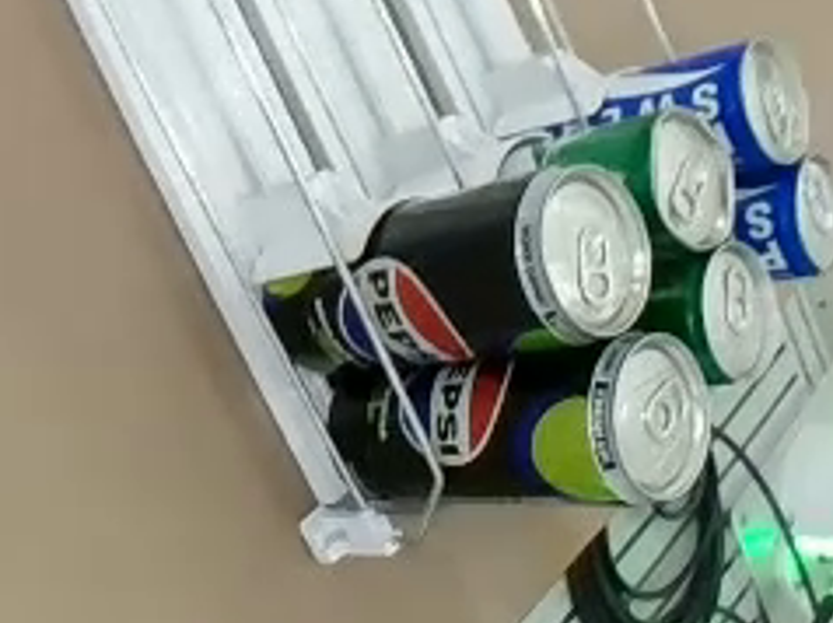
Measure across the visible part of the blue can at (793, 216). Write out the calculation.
Real span ≈ 4.1 cm
Opposite edges: (776, 180), (821, 271)
Span in pixels = √((821 - 776)² + (271 - 180)²) = 102 px
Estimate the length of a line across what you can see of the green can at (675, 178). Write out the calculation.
Real span ≈ 5.9 cm
Opposite edges: (603, 122), (733, 224)
Span in pixels = √((733 - 603)² + (224 - 122)²) = 165 px
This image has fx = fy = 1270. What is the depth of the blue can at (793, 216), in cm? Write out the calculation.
Depth = focal length × real span / span in pixels = 1270 × 4.1 / 102 = 51.0 cm
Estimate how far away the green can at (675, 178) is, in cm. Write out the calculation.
Depth = focal length × real span / span in pixels = 1270 × 5.9 / 165 = 45.4 cm
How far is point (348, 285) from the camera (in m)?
0.417
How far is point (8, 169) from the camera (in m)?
0.409
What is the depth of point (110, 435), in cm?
42.3
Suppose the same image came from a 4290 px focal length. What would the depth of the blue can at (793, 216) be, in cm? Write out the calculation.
Depth = focal length × real span / span in pixels = 4290 × 4.1 / 102 = 172.4 cm
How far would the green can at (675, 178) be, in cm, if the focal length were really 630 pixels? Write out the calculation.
Depth = focal length × real span / span in pixels = 630 × 5.9 / 165 = 22.5 cm
